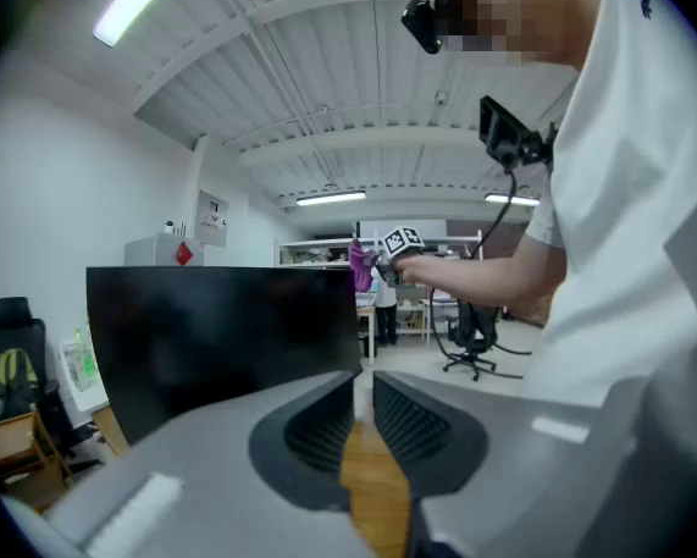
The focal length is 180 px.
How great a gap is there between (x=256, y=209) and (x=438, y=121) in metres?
2.707

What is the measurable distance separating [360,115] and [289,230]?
2.723 metres

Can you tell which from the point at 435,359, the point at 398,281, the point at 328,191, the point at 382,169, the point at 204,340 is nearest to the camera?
the point at 204,340

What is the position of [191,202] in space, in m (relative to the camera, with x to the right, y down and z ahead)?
(-1.546, -0.765, 1.431)

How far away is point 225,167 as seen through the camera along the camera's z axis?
175.2 cm

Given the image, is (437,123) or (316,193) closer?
(437,123)

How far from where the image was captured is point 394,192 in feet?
9.766

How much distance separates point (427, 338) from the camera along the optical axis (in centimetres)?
247.8

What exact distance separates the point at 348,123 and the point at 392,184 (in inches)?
60.10

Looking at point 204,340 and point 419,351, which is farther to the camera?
point 419,351

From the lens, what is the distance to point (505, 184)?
2390 mm

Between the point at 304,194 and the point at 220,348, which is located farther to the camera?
the point at 304,194

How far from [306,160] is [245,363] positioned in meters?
2.661

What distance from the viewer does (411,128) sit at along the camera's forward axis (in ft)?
5.101

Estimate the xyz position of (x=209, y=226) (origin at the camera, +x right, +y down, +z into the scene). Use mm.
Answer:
(-1457, -557, 1647)

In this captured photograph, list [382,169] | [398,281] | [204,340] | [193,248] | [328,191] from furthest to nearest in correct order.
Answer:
[328,191] > [382,169] > [193,248] > [398,281] > [204,340]

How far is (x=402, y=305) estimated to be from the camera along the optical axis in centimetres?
278.2

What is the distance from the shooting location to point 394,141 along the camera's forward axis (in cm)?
162.4

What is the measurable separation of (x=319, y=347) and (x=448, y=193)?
3436 millimetres

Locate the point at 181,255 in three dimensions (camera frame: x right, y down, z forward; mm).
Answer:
(-1222, -177, 1084)

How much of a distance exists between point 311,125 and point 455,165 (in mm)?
1984

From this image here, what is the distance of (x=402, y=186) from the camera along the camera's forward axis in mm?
2945

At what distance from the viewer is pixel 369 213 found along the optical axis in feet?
10.922
